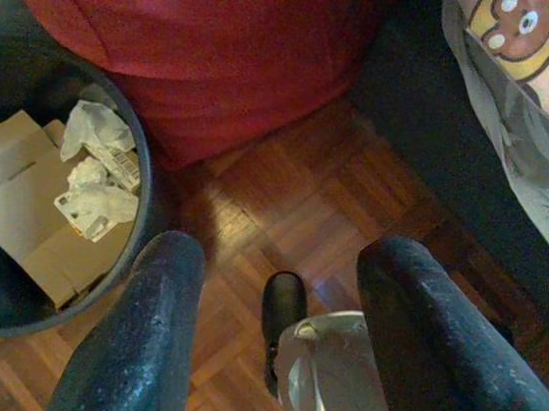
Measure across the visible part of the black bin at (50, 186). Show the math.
True size ≈ 28.7 cm
Opposite edges: (50, 44), (50, 326)
Size in the image = 326 − 44 = 282 px
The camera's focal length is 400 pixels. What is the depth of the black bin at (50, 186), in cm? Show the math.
Distance from the camera = focal length × true size / size in the image = 400 × 28.7 / 282 = 40.7 cm
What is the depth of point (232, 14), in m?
0.36
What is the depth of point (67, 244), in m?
0.53
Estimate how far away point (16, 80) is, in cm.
45.5
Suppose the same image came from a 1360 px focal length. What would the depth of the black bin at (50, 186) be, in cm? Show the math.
Distance from the camera = focal length × true size / size in the image = 1360 × 28.7 / 282 = 138.4 cm
